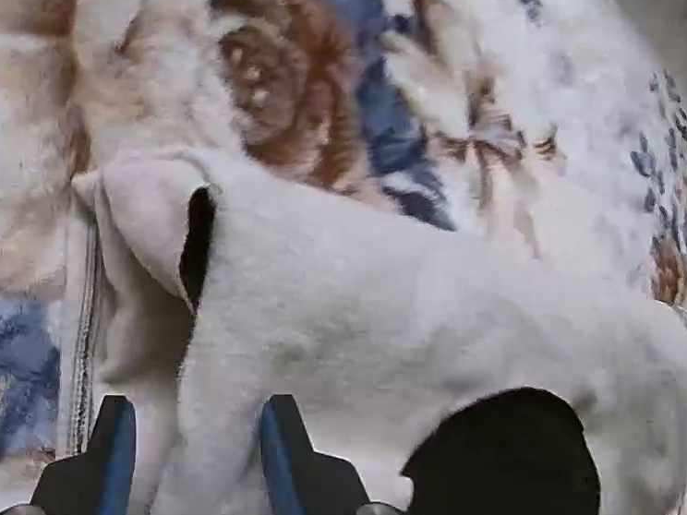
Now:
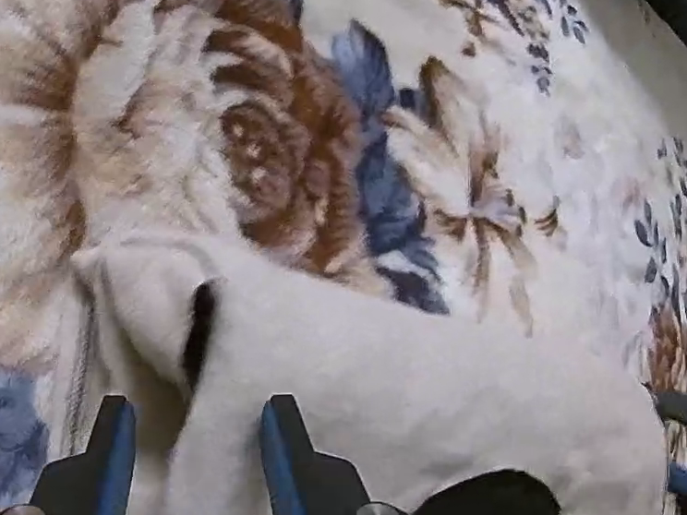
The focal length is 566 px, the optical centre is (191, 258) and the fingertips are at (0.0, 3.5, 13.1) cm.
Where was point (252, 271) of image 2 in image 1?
[254, 182]
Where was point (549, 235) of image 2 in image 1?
[549, 160]
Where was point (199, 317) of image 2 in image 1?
[198, 222]
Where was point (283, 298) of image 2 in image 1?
[286, 209]
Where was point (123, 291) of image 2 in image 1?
[122, 204]
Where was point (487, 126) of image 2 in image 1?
[481, 54]
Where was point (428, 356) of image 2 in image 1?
[437, 273]
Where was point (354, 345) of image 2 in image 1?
[360, 259]
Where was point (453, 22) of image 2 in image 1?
out of view
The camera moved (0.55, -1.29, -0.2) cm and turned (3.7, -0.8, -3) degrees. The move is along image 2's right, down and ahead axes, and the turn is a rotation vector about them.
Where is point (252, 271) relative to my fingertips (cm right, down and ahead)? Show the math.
In image 1: (254, 182)
Lens distortion: small
With the camera's turn undone = (254, 182) rotated by (-3.7, 0.8, 3) degrees = (265, 222)
Disparity in y = 222 − 271 = -49 px
Pixels from centre = 222 − 258 = -36 px
Depth = (focal length × move down − pixels from centre × move ahead) / disparity = (566 × (-1.29) − (-36) × (-0.2)) / (-49) = (-730.14 − 7.2) / (-49) = -737.34 / (-49) = 15.0 cm
Right of the camera = (x − centre x) × depth / focal length = (252 − 191) × 15.0 / 566 = 1.6 cm
Down from the camera = (y − centre y) × depth / focal length = (271 − 258) × 15.0 / 566 = 0.3 cm
From the fingertips = (right, down, depth) − fingertips = (1.6, 0.3, 15.0) − (0.0, 3.5, 13.1) = (1.6, -3.2, 1.9) cm
Would closing now pinch that exact spot? no
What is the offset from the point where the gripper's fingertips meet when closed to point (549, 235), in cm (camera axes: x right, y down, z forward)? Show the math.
In image 1: (549, 160)
Lens distortion: too large to triangulate
Depth by eye ≈ 25.2 cm
Right of the camera ≈ 18.7 cm
Down from the camera ≈ -1.2 cm
From the fingertips = (right, down, depth) − fingertips = (18.7, -1.2, 25.2) − (0.0, 3.5, 13.1) = (18.7, -4.7, 12.1) cm
Would closing now pinch that exact spot? no
